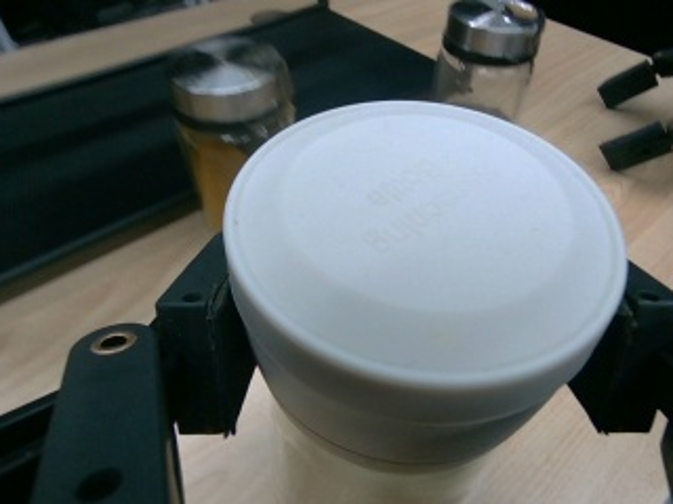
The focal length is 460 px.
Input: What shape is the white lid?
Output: Round, like a disc.
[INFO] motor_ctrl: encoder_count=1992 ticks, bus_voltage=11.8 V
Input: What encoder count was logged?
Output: The logged encoder count was 1992 ticks.
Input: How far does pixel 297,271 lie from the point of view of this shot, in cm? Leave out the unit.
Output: 6.6
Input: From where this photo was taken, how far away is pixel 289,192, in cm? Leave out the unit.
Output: 7.6
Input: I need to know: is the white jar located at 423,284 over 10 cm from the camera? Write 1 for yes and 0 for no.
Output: 0
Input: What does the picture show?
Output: A black gripper holds a container with a white lid above a light wooden table, with two metal-topped glass jars behind it.
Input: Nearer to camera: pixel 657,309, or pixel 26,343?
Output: pixel 657,309
